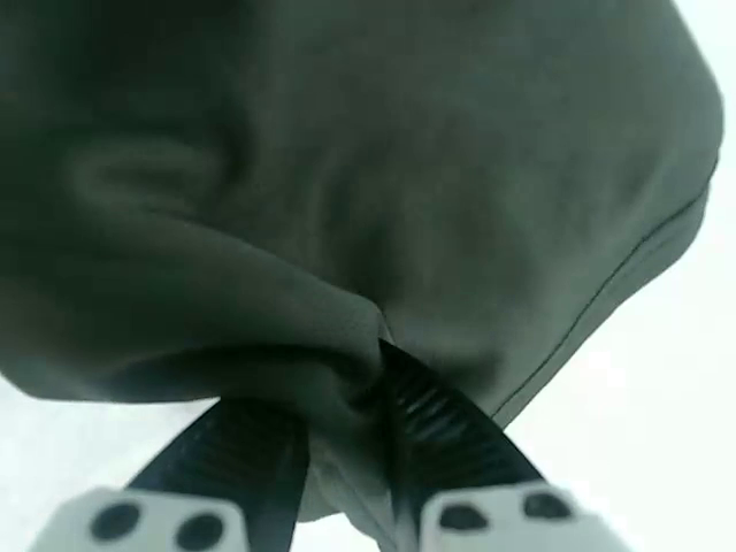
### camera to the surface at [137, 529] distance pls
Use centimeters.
Approximately 6.9 cm

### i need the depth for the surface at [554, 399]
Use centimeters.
Approximately 18.9 cm

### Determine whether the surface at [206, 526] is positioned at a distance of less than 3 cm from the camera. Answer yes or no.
No

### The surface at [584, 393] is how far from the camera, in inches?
Approximately 7.6 in

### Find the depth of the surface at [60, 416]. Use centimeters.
Approximately 13.1 cm

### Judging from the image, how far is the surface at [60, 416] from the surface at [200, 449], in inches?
Approximately 2.6 in

